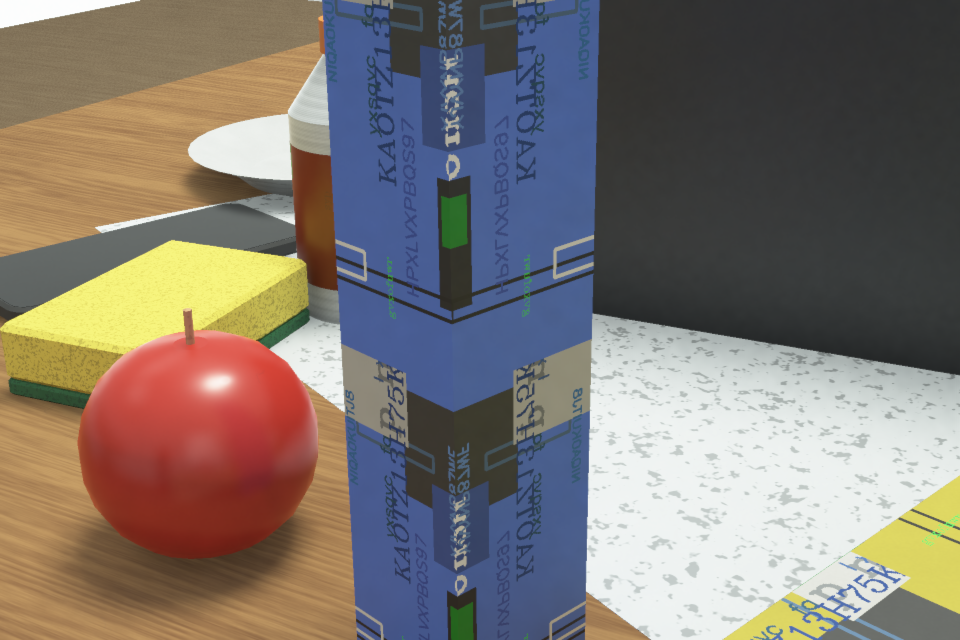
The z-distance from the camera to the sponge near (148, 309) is 49.4 centimeters.
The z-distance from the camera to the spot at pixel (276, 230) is 64.1 centimeters.
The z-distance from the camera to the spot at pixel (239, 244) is 62.2 centimeters.
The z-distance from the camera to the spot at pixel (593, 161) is 29.4 centimeters.
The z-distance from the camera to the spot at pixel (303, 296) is 54.5 centimeters.
